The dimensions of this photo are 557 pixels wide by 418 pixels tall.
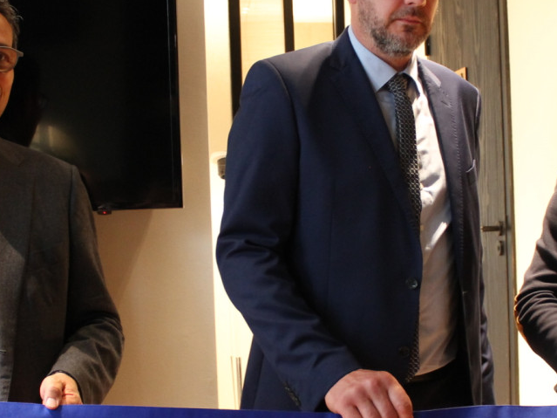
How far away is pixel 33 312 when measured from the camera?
5.24ft

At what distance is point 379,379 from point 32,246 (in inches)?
30.5

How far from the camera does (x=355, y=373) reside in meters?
1.28

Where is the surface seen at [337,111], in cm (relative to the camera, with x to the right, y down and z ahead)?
(11, -19, 153)

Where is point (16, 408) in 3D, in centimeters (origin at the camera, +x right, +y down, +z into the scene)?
(-49, 37, 147)

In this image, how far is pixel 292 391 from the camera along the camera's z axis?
4.88 feet

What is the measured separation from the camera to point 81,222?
172cm

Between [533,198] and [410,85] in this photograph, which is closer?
[410,85]

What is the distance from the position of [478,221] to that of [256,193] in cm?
51

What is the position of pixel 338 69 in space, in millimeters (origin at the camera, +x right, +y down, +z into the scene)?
(119, -274, 1574)

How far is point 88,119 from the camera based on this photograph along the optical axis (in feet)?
6.81

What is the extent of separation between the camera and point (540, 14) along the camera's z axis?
146 inches

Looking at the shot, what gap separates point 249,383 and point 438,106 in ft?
2.26

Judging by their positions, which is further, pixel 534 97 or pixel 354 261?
pixel 534 97

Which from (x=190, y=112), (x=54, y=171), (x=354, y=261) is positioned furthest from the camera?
(x=190, y=112)

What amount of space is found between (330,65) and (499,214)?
2.81 metres

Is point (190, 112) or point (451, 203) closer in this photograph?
point (451, 203)

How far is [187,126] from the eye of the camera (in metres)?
2.26

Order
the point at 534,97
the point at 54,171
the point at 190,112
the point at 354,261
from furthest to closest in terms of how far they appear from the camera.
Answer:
the point at 534,97 → the point at 190,112 → the point at 54,171 → the point at 354,261

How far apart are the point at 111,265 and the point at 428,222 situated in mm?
1025

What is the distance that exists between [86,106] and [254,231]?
83 centimetres

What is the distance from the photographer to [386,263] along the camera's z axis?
1.47m

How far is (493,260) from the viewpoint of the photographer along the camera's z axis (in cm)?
422
